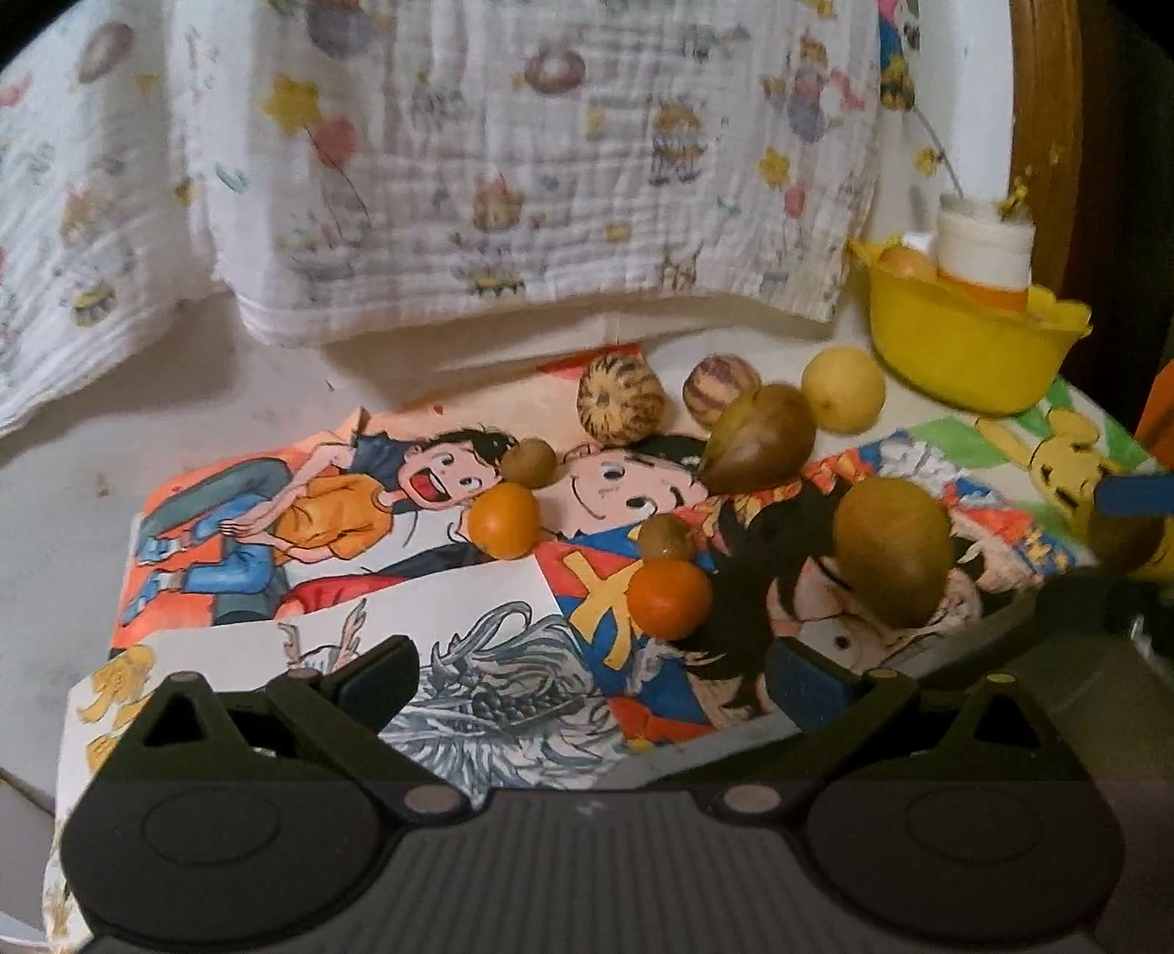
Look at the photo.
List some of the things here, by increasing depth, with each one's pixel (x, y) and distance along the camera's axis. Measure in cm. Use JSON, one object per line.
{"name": "anime poster", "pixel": [507, 696], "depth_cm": 19.3}
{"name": "small brown fruit", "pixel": [893, 545], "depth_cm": 19.5}
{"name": "orange fruit", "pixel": [668, 599], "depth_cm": 20.1}
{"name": "small brown fruit", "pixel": [664, 536], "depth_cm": 22.7}
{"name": "orange fruit", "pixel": [503, 522], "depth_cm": 23.8}
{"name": "anime poster", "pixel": [770, 553], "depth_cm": 24.7}
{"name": "small brown fruit", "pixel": [764, 439], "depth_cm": 26.1}
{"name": "white plastic jar", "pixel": [988, 256], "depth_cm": 28.1}
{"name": "anime poster", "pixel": [358, 509], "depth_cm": 28.2}
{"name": "small brown fruit", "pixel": [531, 464], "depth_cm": 28.3}
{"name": "striped round fruit", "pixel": [621, 401], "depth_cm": 29.4}
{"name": "striped round fruit", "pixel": [717, 381], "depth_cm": 30.2}
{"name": "yellow round fruit", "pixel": [844, 389], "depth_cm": 30.3}
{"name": "yellow plastic basket", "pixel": [961, 352], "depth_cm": 30.7}

